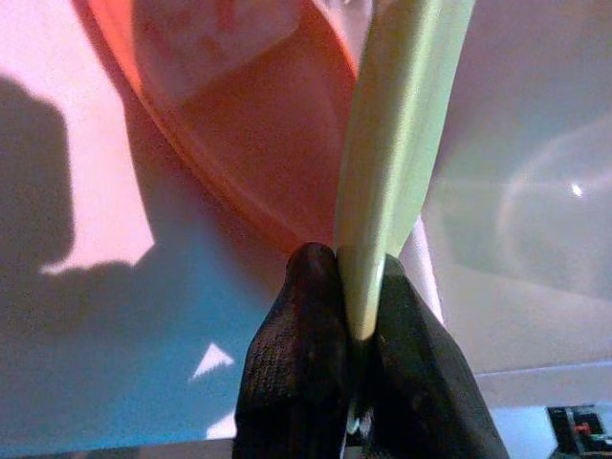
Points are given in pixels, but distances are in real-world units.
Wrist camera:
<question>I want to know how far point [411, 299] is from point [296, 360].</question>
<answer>0.023m</answer>
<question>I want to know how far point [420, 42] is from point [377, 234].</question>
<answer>0.031m</answer>
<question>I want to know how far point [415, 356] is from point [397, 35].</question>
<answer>0.050m</answer>
